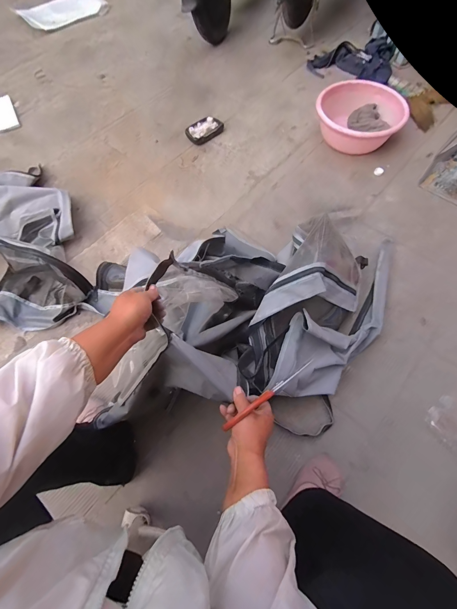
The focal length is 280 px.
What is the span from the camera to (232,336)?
69.3cm

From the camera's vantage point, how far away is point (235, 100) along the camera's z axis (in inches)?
55.24

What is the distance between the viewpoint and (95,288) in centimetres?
88.6

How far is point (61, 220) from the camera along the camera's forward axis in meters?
0.983

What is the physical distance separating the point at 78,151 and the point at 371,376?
1439mm

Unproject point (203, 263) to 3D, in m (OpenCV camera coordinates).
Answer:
(-0.051, -0.083, 0.573)

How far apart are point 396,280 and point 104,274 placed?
93.2cm

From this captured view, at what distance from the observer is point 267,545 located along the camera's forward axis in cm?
31.7

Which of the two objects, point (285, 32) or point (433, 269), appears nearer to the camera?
point (433, 269)

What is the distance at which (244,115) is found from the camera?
134.0cm

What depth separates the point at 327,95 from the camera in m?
1.229

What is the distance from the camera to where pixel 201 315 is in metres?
0.679

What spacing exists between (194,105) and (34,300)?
3.755ft

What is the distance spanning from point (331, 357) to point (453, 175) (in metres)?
0.956

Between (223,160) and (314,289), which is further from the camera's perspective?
(223,160)

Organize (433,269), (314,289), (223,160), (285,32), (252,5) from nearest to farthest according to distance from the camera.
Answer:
(314,289) < (433,269) < (223,160) < (285,32) < (252,5)

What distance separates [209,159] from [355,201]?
24.38 inches

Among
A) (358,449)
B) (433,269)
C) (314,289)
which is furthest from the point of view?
(433,269)

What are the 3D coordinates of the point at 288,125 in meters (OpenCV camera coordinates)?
(0.275, -0.821, 1.295)

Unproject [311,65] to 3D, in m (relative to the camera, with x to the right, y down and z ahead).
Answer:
(0.445, -1.280, 1.516)

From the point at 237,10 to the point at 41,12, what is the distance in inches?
51.47

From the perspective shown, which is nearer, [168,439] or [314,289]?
[314,289]

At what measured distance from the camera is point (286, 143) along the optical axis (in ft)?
4.045
